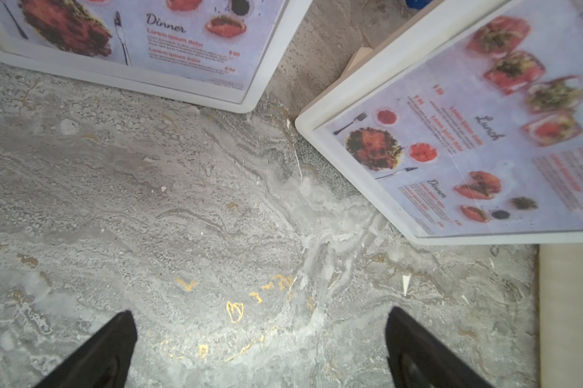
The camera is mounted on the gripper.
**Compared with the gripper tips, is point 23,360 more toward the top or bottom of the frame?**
Point 23,360 is nearer the bottom of the frame than the gripper tips.

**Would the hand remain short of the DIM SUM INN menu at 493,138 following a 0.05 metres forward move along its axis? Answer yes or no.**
Yes

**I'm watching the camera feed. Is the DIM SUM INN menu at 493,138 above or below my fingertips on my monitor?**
The DIM SUM INN menu at 493,138 appears above the fingertips in the image.

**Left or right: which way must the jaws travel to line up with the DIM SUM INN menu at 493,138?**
Going by the photo, right.

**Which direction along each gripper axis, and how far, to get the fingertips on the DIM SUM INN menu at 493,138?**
You'd move 0.132 metres right, 0.040 metres up and 0.075 metres forward.

